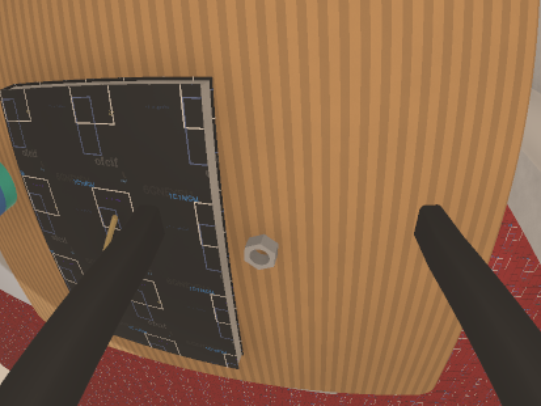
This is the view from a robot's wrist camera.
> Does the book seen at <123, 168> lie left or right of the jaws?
The side of the gripper that the book seen at <123, 168> is on is the left.
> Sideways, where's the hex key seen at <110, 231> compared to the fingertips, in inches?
The lateral shift required before the jaws line up with the hex key seen at <110, 231> is 4.7 in left.
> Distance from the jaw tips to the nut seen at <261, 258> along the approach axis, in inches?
Only counting the approach direction, the nut seen at <261, 258> is forward of the fingertip plane by 2.5 in.
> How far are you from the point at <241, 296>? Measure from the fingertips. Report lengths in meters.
From the end effector fingertips to the point at <241, 296> it is 0.144 m.
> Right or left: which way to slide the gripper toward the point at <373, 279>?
With respect to the fingers, the point at <373, 279> is located on the right.
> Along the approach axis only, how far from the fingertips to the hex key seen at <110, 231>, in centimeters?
The axial distance from the jaws to the hex key seen at <110, 231> is 6.5 cm.
